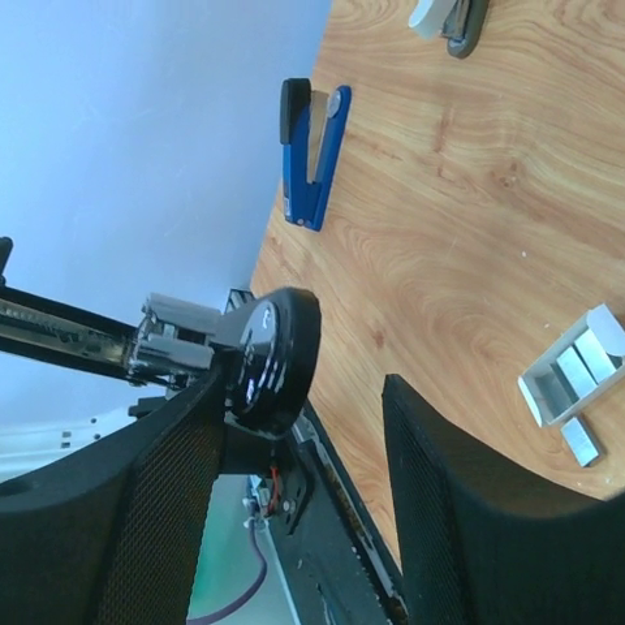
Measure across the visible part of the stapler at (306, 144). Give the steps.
Actual size ≈ 13.5 cm
Endpoints: (292, 222), (317, 92)
Apparent size = √((317 - 292)² + (222 - 92)²) = 132 px
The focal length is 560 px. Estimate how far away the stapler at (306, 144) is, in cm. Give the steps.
Depth = focal length · actual size / apparent size = 560 · 13.5 / 132 = 57.3 cm
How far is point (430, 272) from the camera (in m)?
0.413
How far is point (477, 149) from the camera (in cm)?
38.5
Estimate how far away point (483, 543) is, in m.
0.049
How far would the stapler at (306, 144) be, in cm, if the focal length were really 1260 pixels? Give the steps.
Depth = focal length · actual size / apparent size = 1260 · 13.5 / 132 = 128.9 cm
